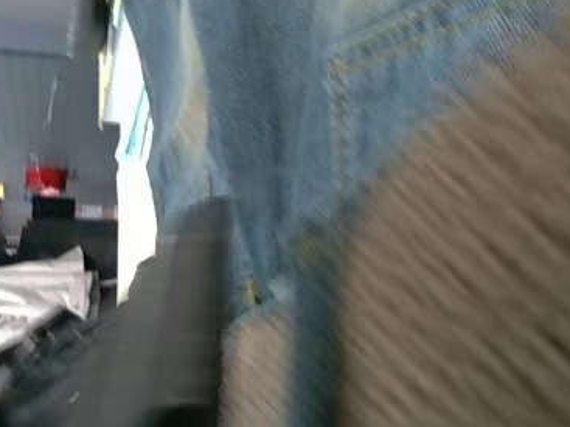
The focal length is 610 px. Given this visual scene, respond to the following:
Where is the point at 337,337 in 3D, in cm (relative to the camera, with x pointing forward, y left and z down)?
(9.5, -0.8, 1.9)

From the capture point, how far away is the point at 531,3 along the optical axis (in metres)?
0.106

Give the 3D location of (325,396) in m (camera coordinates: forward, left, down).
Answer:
(0.089, -0.006, 0.026)

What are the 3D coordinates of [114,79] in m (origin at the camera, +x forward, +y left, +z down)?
(0.558, 0.161, -0.125)

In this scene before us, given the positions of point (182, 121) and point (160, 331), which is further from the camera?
point (182, 121)

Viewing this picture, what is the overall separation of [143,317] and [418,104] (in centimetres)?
8.3

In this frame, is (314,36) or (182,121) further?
(182,121)

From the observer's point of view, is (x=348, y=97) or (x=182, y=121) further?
(x=182, y=121)

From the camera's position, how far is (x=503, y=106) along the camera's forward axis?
0.285 feet

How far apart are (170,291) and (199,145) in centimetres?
20.3

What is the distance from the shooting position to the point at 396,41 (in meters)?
0.142

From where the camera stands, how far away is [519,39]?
0.342ft

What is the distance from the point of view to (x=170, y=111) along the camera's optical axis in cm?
32.2

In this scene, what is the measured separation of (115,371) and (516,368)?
0.050 meters

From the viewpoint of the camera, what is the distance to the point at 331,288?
0.099 metres

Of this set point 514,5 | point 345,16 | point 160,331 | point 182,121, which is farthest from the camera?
point 182,121

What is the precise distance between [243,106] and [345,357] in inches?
4.80

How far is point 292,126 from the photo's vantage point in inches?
7.34

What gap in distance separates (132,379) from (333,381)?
0.099 feet

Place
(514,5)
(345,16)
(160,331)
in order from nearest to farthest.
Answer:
(160,331)
(514,5)
(345,16)

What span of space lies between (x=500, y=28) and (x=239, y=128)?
0.340 feet

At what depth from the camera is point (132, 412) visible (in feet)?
0.226

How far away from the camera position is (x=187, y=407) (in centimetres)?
6.7
